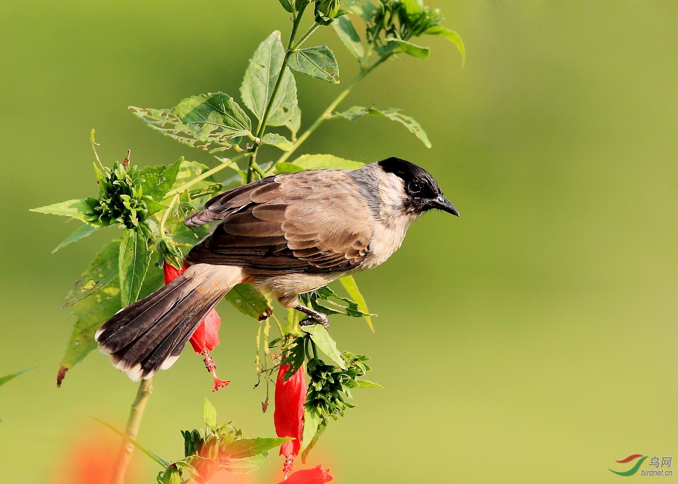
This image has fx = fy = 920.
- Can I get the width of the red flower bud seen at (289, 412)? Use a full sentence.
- The real width of the red flower bud seen at (289, 412) is roughly 0.016 m.
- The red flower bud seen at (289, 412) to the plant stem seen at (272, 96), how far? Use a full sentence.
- Taking depth into account, the red flower bud seen at (289, 412) and the plant stem seen at (272, 96) are 0.167 m apart.
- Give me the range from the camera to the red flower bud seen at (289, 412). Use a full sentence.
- The z-distance from the camera to the red flower bud seen at (289, 412) is 0.494 m.
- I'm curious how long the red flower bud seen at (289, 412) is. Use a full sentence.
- The longest side of the red flower bud seen at (289, 412) is approximately 0.058 m.
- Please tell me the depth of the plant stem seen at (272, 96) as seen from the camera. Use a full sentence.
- The camera sees the plant stem seen at (272, 96) at a depth of 0.460 m.
